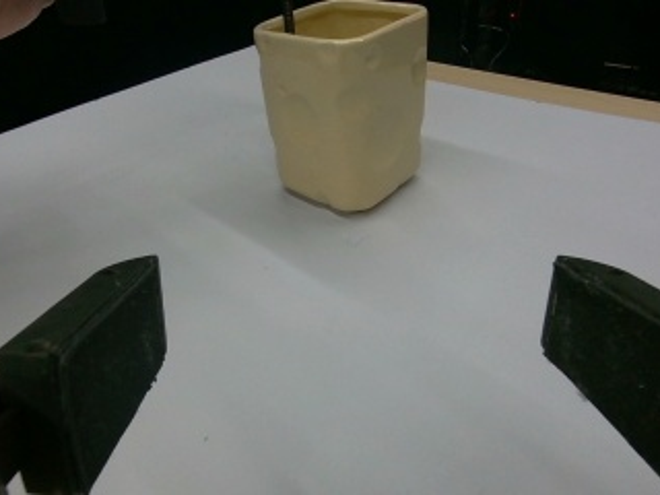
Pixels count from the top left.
How far back from the lens is the point at 215,97? Tell me briefly. Answer: Approximately 48.3cm.
Camera-to-point at 434,335 range? Answer in a sentence. Answer: It's roughly 21.2cm from the lens.
Compare the point at 201,215 with the point at 180,34: which one is closer to the camera? Answer in a sentence. Answer: The point at 201,215 is closer.
Not the pixel distance, the real one: how far is the point at 322,335 from the point at 421,312? Tell me briefly. Answer: Roughly 5.0cm in a straight line.
distance from camera to the point at 314,46? Tell me briefly. Answer: About 22.6cm from the camera.
Give me the depth of the point at 322,335. Tell me briefly. Answer: Depth: 21.8cm.
